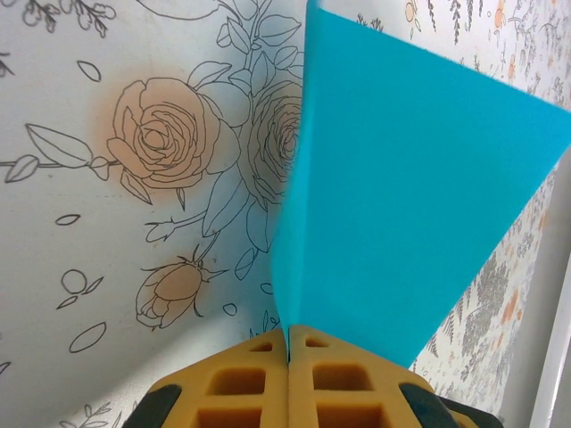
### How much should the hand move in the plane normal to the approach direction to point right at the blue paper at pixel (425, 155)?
3.2 cm to the right, then 4.9 cm up.

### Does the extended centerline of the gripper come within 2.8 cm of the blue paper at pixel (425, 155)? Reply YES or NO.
NO.

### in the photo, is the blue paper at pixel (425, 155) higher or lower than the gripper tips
Higher.

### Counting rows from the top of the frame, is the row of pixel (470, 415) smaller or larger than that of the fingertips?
Larger.

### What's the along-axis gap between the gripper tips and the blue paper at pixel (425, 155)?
1.2 cm.

